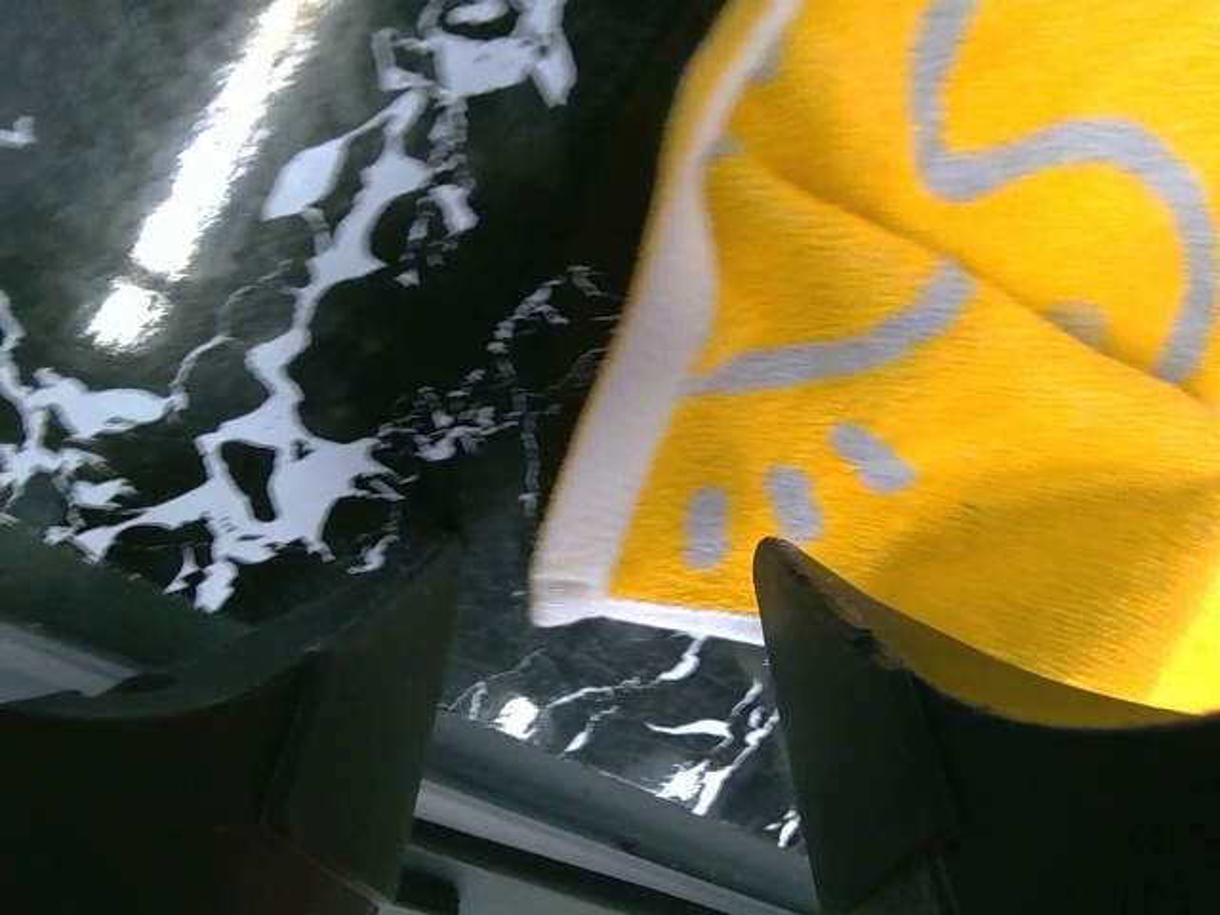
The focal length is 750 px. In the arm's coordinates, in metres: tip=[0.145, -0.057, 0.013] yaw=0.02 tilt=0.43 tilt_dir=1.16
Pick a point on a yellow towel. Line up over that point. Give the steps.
Yellow towel: pixel (917, 351)
Spot straight below the gripper: (599, 550)
Error right in the picture ≈ 0.057 m
Error up in the picture ≈ 0.043 m
Picture right, in the arm's axes = (cos(yaw), sin(yaw)) = (cos(0.02), sin(0.02)) = (1.000, 0.020)
Picture up, in the arm's axes = (-sin(yaw), cos(yaw)) = (-0.020, 1.000)
Move = error right * picture right + error up * picture up = 0.057 * (1.000, 0.020) + 0.043 * (-0.020, 1.000) = (0.056, 0.044) m
New position = tip + move = (0.145, -0.057) + (0.056, 0.044) = (0.201, -0.013) m
Length of the move = sqrt(0.056^2 + 0.044^2) = 0.071 m
Lined up already (within 0.02 m)? 0.071 >= 0.02, so no
